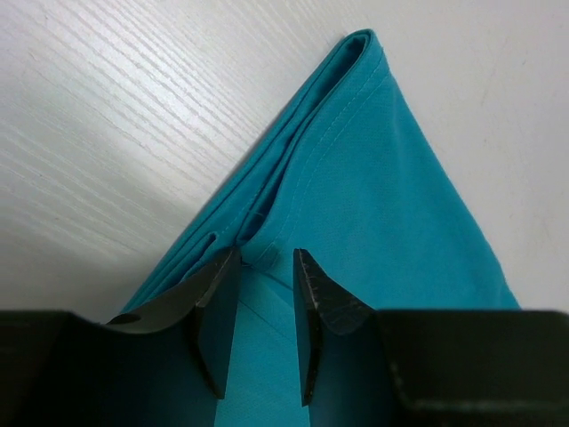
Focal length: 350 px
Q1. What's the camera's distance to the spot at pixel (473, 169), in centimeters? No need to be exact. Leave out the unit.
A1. 25

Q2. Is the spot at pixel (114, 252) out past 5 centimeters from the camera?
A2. yes

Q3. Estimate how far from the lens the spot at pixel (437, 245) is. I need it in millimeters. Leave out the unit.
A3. 243

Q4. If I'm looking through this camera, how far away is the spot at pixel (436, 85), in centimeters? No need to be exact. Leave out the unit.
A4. 21

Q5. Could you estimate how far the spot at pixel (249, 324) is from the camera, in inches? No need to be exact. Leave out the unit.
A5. 7

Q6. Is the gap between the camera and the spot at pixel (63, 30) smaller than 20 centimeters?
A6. yes

